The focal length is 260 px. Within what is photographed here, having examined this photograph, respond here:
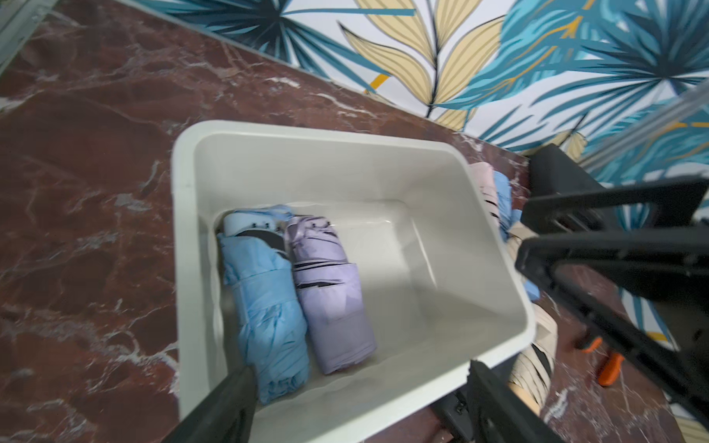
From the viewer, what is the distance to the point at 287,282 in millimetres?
263

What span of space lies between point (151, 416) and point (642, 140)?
42.48 inches

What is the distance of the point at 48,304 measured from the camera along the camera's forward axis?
22.7cm

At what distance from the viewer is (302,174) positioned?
0.858 ft

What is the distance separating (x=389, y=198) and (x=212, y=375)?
29.0cm

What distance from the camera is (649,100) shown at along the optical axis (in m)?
0.61

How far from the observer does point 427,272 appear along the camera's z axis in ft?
1.18

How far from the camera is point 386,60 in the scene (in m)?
0.51

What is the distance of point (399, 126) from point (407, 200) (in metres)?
0.22

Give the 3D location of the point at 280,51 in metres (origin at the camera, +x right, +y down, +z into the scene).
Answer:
(-0.135, -0.291, 0.483)

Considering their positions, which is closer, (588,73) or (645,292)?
(645,292)

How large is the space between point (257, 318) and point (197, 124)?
15.3 centimetres

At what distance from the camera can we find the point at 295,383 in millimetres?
234

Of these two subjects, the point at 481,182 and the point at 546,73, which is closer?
the point at 481,182

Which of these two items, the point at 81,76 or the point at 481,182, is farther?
the point at 481,182

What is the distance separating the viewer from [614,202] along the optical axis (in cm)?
14.5

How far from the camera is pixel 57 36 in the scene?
325 millimetres

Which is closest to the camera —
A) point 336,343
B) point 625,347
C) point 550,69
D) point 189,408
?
point 625,347

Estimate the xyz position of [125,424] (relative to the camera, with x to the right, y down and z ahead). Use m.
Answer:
(-0.187, 0.156, 0.216)

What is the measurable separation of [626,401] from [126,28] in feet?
3.31

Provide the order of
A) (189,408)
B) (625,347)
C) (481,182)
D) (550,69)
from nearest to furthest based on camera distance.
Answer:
(625,347) < (189,408) < (481,182) < (550,69)

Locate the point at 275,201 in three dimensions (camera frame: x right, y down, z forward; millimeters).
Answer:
(-87, -21, 293)

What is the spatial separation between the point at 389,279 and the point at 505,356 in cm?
17.0
